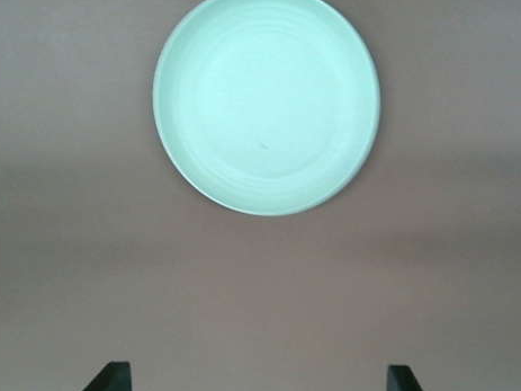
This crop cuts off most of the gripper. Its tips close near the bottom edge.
The Euclidean distance from the gripper fingertips to the plate at pixel (268, 85) is 34.7 cm.
